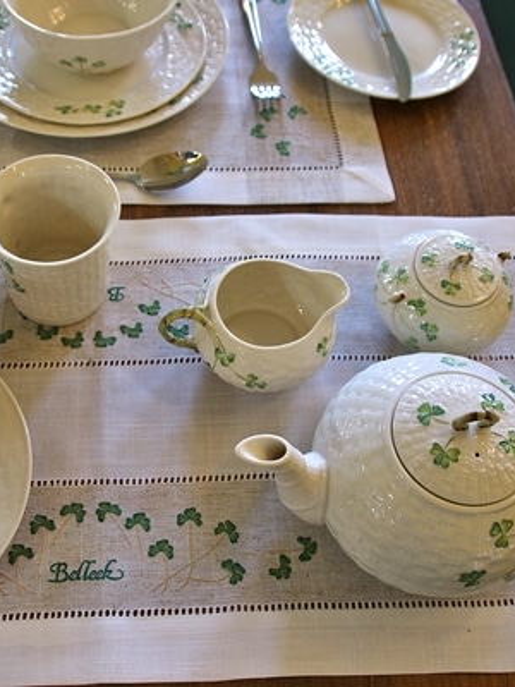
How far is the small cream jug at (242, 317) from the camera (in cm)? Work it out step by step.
Edges: (157, 324), (336, 324)
Physical span ≈ 16.2 cm
Span in the image = 336 − 157 = 179 px
Focal length ≈ 750 px
Distance = focal length × physical span / span in the image = 750 × 16.2 / 179 = 67.9 cm
